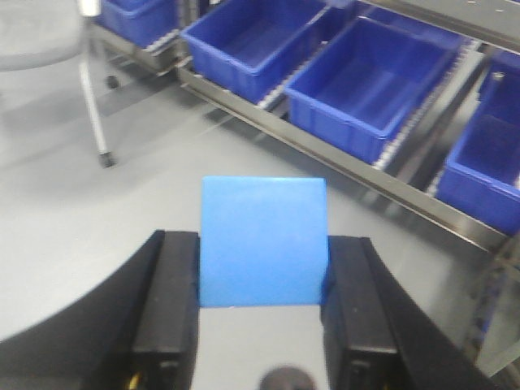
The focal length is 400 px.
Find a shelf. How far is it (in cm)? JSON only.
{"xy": [349, 170], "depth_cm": 125.9}
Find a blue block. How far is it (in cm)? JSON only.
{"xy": [262, 240], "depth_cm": 12.0}
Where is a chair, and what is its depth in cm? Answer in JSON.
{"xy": [49, 41], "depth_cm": 116.4}
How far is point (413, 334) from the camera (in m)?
0.083
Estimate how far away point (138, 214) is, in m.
1.307
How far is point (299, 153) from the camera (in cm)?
154.7
